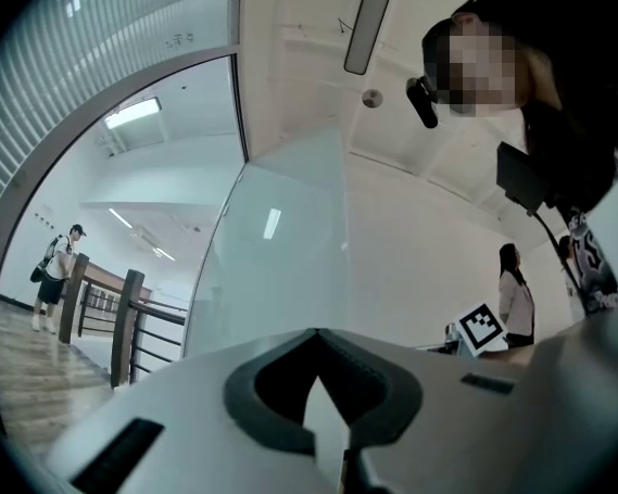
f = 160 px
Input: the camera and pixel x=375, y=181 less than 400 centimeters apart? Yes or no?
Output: yes
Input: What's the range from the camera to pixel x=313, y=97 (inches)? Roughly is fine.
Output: 69 inches
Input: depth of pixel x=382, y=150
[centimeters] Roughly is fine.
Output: 231 centimeters
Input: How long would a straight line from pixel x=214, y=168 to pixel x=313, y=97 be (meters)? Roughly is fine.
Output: 1.65 meters
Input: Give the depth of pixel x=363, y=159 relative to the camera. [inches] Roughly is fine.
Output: 92 inches
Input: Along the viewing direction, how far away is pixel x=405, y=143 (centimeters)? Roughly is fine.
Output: 211 centimeters
